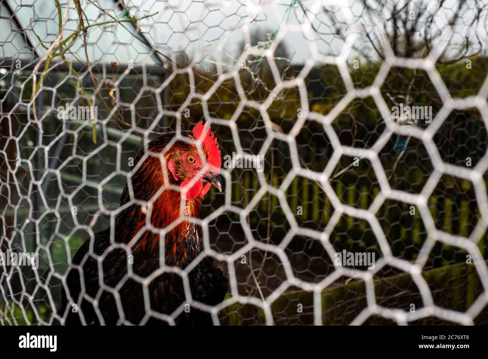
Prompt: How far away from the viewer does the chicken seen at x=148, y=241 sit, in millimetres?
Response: 567

